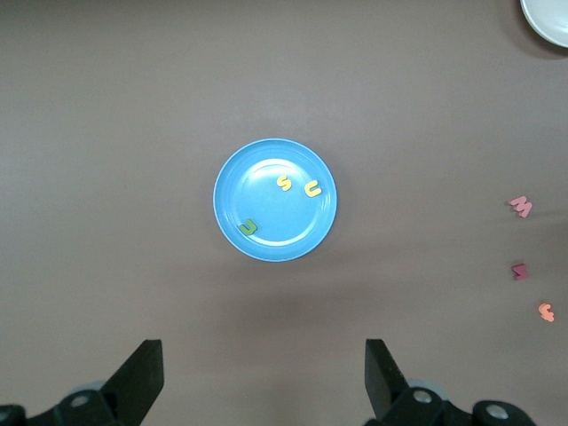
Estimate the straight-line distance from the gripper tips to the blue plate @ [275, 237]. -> 41.1 centimeters
